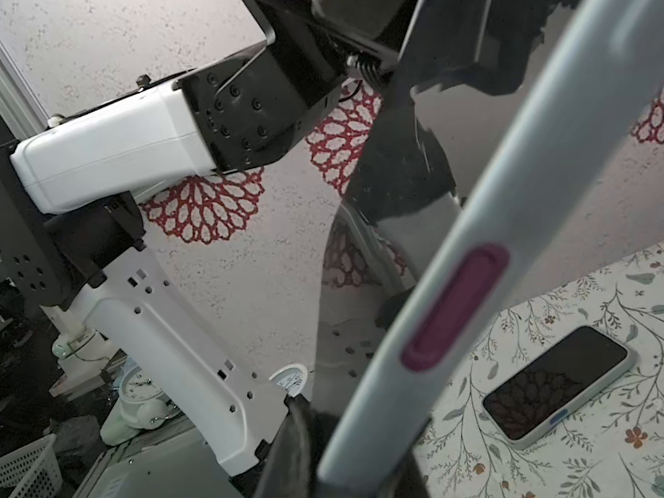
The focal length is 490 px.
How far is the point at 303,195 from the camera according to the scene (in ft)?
2.337

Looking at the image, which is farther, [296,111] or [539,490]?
[539,490]

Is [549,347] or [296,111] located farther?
[549,347]

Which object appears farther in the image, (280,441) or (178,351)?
(178,351)

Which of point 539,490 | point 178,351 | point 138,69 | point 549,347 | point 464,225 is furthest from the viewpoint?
point 138,69

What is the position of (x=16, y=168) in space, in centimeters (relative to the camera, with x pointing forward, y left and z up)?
(34.6, 22.5, 5.6)

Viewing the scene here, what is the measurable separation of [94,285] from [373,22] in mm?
331

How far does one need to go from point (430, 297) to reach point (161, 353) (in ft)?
1.241

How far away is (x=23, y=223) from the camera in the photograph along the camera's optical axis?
0.352 meters

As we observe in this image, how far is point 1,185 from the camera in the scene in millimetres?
345

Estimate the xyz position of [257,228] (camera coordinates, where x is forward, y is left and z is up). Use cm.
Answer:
(74.2, 11.2, 3.4)

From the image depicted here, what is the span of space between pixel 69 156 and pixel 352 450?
1.057 feet

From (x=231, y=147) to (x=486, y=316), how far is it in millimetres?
224

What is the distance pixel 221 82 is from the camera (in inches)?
9.93

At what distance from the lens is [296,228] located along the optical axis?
73.6cm

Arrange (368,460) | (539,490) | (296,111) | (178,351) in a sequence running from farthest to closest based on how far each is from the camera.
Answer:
(539,490), (178,351), (296,111), (368,460)

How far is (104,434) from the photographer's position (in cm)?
98.0

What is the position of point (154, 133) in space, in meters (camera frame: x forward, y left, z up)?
(0.294, 0.109, 0.068)

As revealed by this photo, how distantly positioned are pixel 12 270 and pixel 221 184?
1.175 ft

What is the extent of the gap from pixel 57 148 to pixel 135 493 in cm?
64.6

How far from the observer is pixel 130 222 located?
40.8 cm

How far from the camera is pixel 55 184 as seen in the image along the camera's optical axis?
34.5 centimetres

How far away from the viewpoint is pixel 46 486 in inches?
47.95
